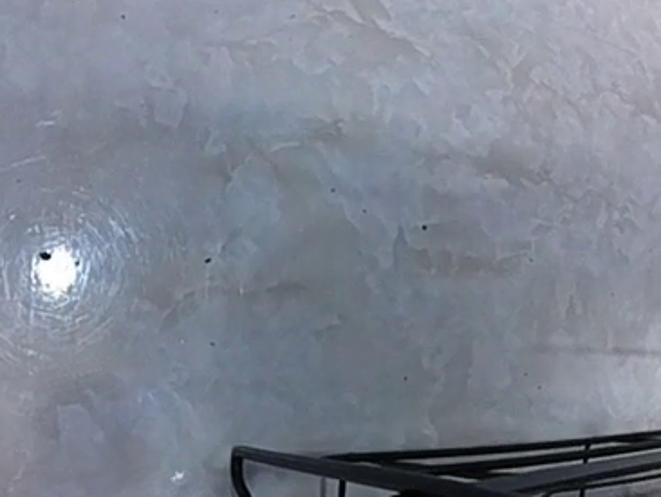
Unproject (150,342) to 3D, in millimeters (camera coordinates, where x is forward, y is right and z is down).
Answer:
(239, -70, 35)

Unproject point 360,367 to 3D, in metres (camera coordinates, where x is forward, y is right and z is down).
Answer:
(0.272, 0.013, 0.051)

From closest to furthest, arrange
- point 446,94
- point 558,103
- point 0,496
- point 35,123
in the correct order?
1. point 0,496
2. point 35,123
3. point 446,94
4. point 558,103

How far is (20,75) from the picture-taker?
231 millimetres

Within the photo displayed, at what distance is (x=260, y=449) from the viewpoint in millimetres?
249

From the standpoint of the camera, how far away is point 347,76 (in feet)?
0.95

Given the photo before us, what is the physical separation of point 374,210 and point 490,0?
0.490 ft

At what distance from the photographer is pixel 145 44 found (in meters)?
0.25

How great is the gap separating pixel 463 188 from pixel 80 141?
0.18 m

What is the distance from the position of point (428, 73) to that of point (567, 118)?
0.312ft

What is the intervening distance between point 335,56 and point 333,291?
0.11m

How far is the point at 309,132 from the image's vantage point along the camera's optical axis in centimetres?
27.8

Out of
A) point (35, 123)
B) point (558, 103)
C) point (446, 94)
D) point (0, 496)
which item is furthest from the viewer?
point (558, 103)

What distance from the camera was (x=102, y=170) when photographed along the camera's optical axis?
0.24 m

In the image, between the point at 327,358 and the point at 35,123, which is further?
the point at 327,358

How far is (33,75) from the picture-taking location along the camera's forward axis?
0.766ft

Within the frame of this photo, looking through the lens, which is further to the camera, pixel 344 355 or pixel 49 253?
pixel 344 355

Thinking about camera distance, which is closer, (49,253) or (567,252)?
(49,253)

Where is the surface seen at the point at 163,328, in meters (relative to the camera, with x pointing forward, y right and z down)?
(0.241, -0.065, 0.030)

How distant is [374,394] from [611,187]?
19.6 centimetres

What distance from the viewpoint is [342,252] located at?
10.89 inches

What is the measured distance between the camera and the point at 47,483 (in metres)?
0.21

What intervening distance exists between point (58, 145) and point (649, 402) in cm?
34.5
